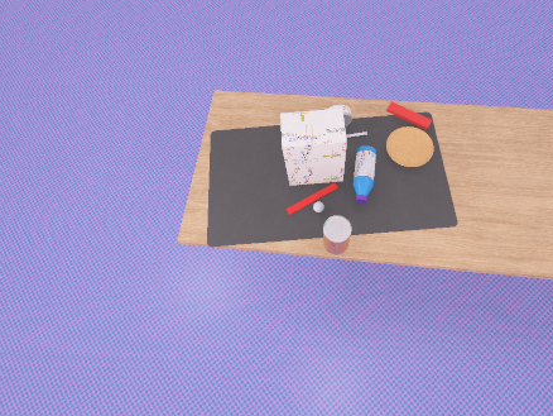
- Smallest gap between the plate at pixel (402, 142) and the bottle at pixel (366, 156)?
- 3.8 centimeters.
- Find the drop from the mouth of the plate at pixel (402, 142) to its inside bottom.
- 0.8 centimeters.
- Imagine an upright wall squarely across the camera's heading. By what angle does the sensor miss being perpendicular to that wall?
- 22 deg.
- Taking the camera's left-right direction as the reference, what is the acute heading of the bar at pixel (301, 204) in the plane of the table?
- 28 deg.
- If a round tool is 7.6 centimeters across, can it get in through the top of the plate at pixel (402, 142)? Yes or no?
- Yes.
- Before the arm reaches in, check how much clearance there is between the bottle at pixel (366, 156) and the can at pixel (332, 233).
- 8.7 centimeters.
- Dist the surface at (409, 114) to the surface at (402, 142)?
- 9.4 centimeters.
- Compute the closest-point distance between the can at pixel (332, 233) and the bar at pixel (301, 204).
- 9.6 centimeters.
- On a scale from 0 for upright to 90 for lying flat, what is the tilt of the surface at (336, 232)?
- 89 deg.
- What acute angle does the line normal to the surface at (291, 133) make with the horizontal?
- 90 deg.
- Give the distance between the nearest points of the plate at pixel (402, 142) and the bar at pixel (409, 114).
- 1.4 centimeters.
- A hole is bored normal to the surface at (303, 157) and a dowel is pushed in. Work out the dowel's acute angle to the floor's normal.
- 90 deg.
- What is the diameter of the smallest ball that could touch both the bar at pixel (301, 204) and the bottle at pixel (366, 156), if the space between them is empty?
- 4.3 centimeters.
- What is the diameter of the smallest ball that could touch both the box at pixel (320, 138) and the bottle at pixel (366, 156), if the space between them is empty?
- 2.8 centimeters.
